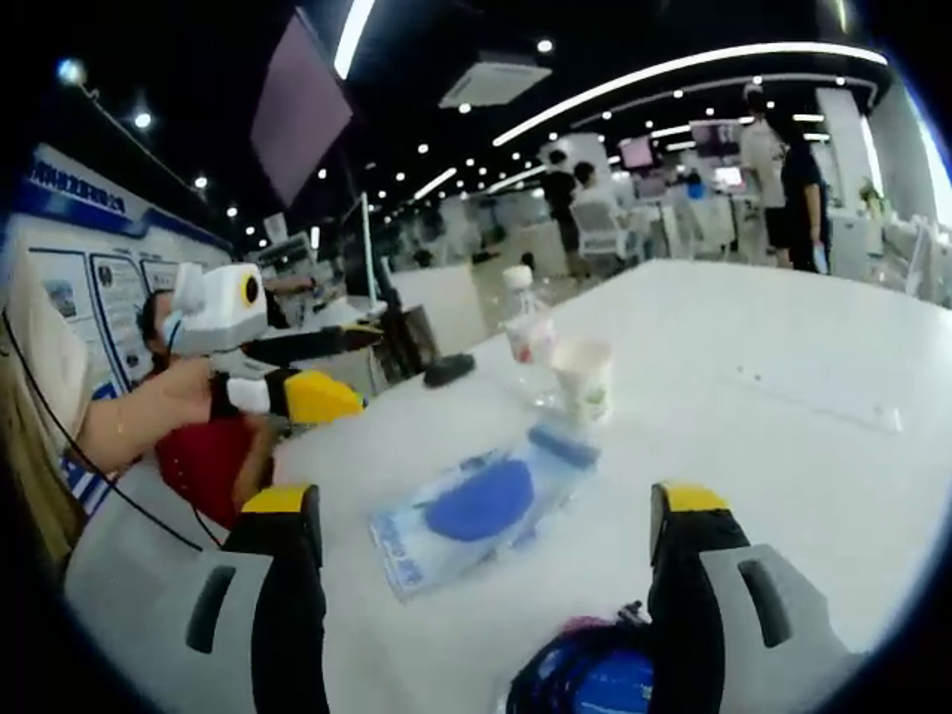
1. Express the location of the blue packet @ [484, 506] relative to the camera as a 3D vector in centimetres, with the axes being x right, y down, z forward.
[0.1, 14.0, 26.1]
2. What is the position of the black mouse expressed in the camera frame? Axes: x right, y down, z forward. Answer in centimetres.
[-6.0, 3.0, 54.9]
3. Give three numbers, x, y, z, in centimetres: the position of the paper cup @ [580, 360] relative to the camera, with axes x right, y down, z forward.
[10.4, 1.0, 32.3]
